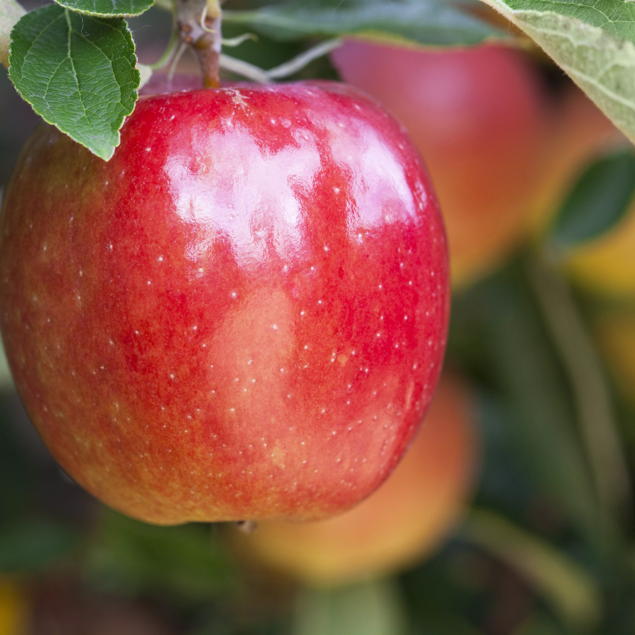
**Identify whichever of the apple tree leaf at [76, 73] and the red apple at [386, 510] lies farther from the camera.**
My answer is the red apple.

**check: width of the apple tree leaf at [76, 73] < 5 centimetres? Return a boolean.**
True

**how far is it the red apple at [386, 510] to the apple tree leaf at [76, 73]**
Just about 16.0 centimetres.

